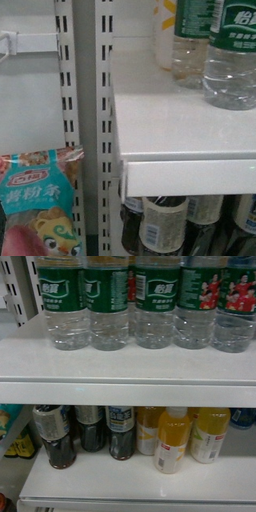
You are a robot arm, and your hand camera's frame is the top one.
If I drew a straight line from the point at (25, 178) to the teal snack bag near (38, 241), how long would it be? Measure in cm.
Just about 16.0 cm.
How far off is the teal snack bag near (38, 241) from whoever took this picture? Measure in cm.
I'd say 42.7 cm.
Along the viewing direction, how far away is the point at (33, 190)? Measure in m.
Roughly 0.522 m from the viewpoint.
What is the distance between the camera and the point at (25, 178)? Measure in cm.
The point at (25, 178) sits about 56.0 cm away.
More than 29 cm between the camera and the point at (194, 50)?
yes
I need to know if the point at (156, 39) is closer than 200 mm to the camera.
no
